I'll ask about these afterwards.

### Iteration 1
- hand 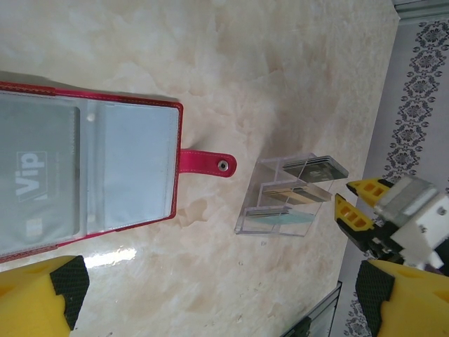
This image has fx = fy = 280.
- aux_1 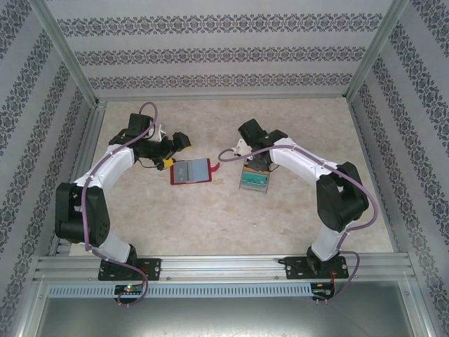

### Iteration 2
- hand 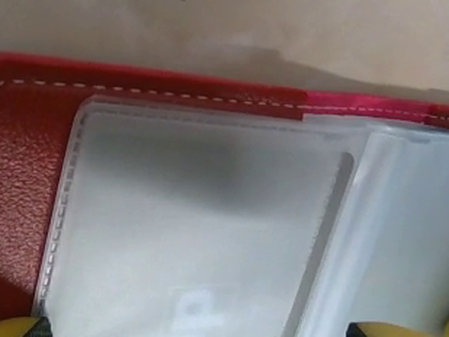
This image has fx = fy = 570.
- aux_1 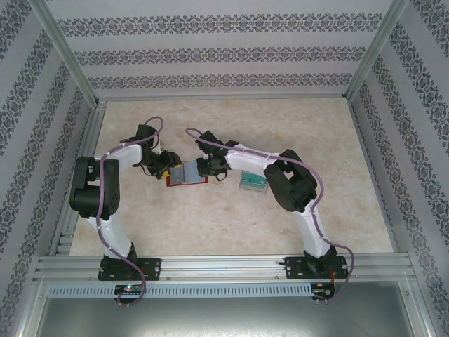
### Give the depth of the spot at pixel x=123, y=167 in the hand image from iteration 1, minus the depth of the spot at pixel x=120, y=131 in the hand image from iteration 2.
11.7 centimetres


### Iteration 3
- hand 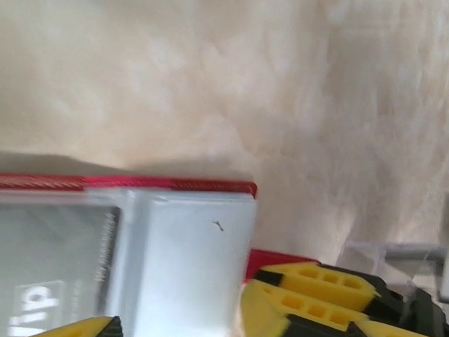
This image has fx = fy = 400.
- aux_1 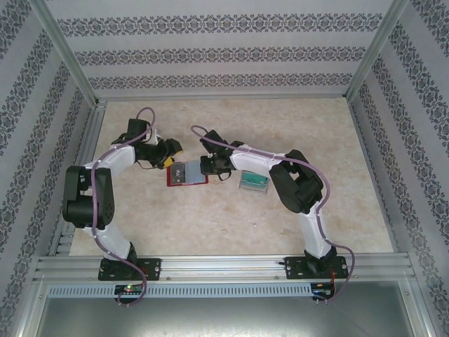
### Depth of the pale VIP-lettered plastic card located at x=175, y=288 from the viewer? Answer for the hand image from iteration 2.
10.4 centimetres

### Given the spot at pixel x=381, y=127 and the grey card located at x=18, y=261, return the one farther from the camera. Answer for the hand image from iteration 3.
The spot at pixel x=381, y=127

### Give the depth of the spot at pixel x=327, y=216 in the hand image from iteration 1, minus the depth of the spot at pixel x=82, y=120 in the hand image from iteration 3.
43.5 centimetres

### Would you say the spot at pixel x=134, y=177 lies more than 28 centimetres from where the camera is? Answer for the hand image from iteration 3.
No

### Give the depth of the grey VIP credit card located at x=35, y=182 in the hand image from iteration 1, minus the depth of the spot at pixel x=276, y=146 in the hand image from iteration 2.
5.9 centimetres

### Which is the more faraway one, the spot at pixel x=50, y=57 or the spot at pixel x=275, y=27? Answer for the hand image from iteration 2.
The spot at pixel x=275, y=27

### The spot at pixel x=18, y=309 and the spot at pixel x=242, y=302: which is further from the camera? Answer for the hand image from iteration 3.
The spot at pixel x=242, y=302

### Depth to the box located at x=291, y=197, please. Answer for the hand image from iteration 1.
32.0 centimetres

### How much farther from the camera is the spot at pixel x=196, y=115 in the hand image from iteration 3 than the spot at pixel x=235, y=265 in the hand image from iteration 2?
6.8 centimetres

